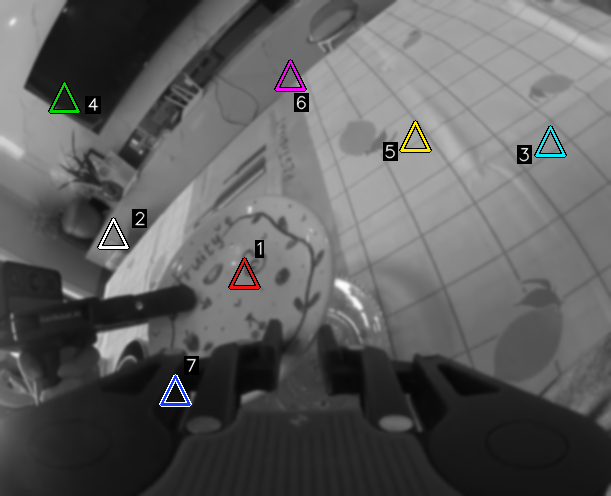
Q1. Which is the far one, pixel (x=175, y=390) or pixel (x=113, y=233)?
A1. Pixel (x=113, y=233) is deeper.

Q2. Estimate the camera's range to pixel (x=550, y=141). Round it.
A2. Around 0.19 m.

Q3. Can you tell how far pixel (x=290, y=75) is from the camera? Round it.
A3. Maybe 1.57 m.

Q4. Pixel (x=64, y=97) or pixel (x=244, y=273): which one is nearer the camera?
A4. Pixel (x=244, y=273) is closer.

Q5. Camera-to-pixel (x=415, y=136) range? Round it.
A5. It's 0.29 m away.

